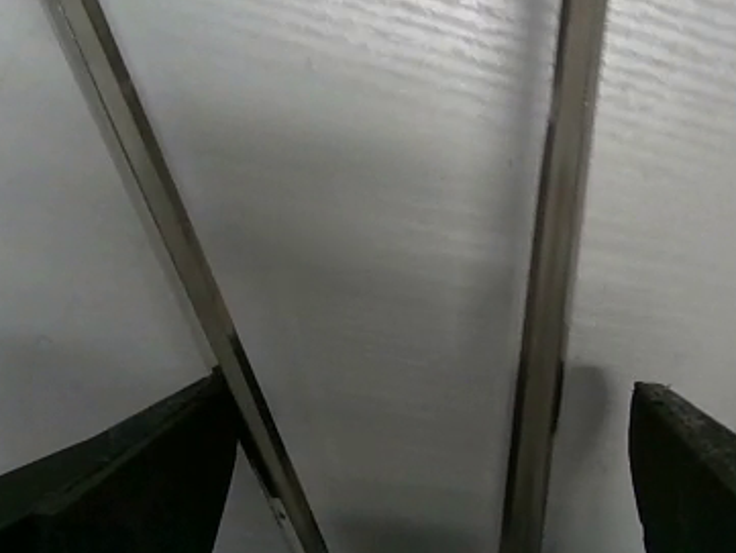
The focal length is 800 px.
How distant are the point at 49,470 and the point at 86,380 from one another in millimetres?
53

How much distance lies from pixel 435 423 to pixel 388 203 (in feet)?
0.14

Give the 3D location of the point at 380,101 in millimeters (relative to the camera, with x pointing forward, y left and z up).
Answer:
(143, -2, 31)

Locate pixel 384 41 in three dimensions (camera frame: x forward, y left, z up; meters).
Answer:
(0.141, -0.003, 0.041)

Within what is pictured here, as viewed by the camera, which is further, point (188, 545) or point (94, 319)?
point (94, 319)

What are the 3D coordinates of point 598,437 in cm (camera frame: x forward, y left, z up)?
(15.7, -4.7, -3.3)

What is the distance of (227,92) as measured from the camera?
0.14 metres

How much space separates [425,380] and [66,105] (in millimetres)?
80

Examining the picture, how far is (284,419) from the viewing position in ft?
0.51

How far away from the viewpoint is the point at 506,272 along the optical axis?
15.0cm

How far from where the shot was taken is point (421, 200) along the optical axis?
14.7 cm

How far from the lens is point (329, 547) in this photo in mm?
161

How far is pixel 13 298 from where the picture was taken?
0.15 metres

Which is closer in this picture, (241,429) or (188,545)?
(188,545)

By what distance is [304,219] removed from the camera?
147 millimetres

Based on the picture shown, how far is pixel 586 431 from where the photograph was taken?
0.516ft

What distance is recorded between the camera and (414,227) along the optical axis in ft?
0.48

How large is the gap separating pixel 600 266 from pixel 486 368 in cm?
2.9

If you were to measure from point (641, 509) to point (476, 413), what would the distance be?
0.04 meters
